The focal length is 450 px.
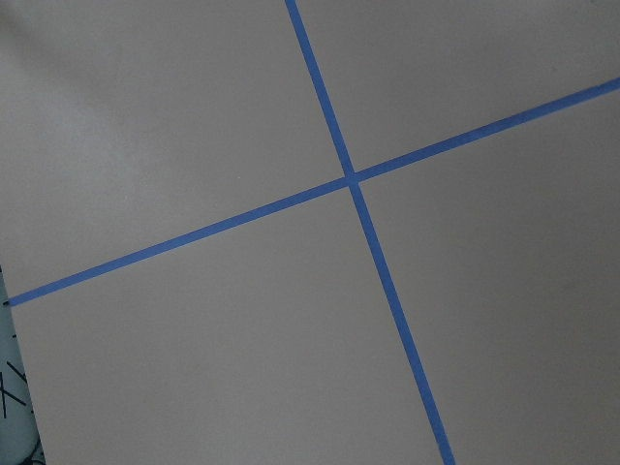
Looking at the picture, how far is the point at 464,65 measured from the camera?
0.421 meters

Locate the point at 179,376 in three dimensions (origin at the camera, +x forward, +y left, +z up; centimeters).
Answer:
(44.8, 13.0, -14.0)

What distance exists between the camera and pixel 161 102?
0.476 meters

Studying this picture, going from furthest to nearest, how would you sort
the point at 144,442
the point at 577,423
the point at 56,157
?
the point at 56,157, the point at 144,442, the point at 577,423

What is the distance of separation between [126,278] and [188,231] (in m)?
0.083

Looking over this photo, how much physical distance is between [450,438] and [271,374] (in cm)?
17.1

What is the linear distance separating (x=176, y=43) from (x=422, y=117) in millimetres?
271

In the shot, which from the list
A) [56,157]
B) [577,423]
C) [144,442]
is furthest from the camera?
[56,157]

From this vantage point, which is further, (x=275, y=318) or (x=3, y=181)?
(x=3, y=181)

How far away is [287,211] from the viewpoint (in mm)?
441

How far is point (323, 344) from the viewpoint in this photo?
0.424m

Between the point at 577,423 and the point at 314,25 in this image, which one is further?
the point at 314,25

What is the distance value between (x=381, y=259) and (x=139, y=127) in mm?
289

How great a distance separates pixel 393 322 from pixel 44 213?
39.0 centimetres

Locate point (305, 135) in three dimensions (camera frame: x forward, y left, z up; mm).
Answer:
(444, 5, 99)

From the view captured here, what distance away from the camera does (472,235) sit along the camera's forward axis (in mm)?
407

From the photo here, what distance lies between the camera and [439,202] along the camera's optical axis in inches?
16.32

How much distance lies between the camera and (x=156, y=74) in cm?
48.0

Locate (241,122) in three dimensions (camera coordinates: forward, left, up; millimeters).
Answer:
(458, 70, 114)

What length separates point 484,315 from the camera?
39.9 cm

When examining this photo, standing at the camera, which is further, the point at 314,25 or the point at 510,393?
the point at 314,25

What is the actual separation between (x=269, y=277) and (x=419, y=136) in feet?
0.644

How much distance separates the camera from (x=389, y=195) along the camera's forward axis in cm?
42.4
